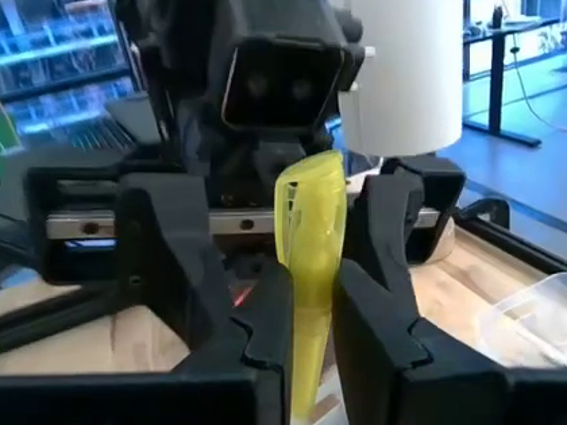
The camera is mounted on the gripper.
Query: How far does the camera sit from the spot at (556,170)? Use a full sentence.
Result: The range from the camera to the spot at (556,170) is 2.60 meters.
Query: please estimate depth for the spot at (512,282)
Use a full sentence.
Result: The range from the camera to the spot at (512,282) is 0.56 meters.
Query: Can you tell how far the yellow marker at (308,278) is from the camera? Use a full sentence.
Result: In camera coordinates, the yellow marker at (308,278) has a depth of 0.10 meters.
Query: Camera-to-spot at (347,383) range? Use a full sentence.
Result: From the look of it, the spot at (347,383) is 0.08 meters from the camera.
Query: Does the spot at (62,61) fall at a range of less than 8 meters from the camera? True or false?
Result: True
Query: Which is closer to the camera if you compare the spot at (536,339) and the spot at (501,166)? Use a full sentence.
Result: Of the spot at (536,339) and the spot at (501,166), the shallower in depth is the spot at (536,339).
Query: Where along the depth axis is the spot at (562,250), counting from the camera? Use a full sentence.
Result: The image puts the spot at (562,250) at a depth of 1.94 meters.
Query: Please determine how far apart the yellow marker at (308,278) and the spot at (556,170) are. Use a full sentence.
Result: Between the yellow marker at (308,278) and the spot at (556,170), the distance is 2.99 meters.
